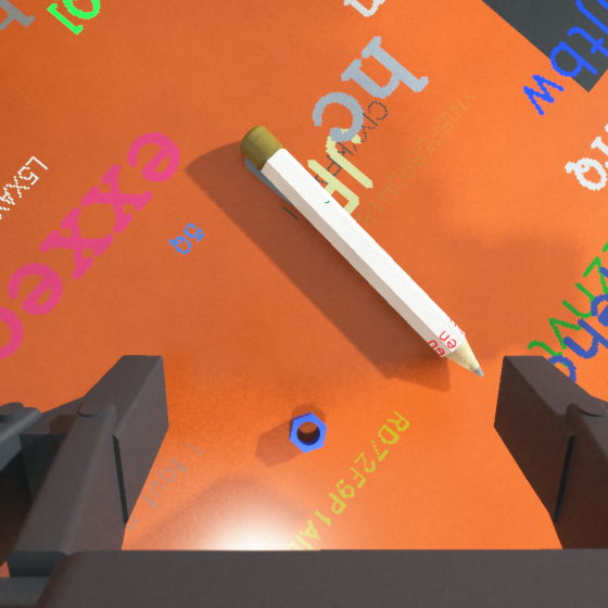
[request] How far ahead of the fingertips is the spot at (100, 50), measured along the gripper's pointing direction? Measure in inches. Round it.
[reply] Around 2 inches
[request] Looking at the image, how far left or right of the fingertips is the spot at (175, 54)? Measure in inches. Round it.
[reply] Left by 2 inches
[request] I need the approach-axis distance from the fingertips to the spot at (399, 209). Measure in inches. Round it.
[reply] Around 2 inches
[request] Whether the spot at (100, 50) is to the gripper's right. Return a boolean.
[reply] False
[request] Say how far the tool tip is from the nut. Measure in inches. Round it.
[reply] Around 1 inch
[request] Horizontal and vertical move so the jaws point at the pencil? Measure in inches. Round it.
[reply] Right by 0 inches; up by 1 inch
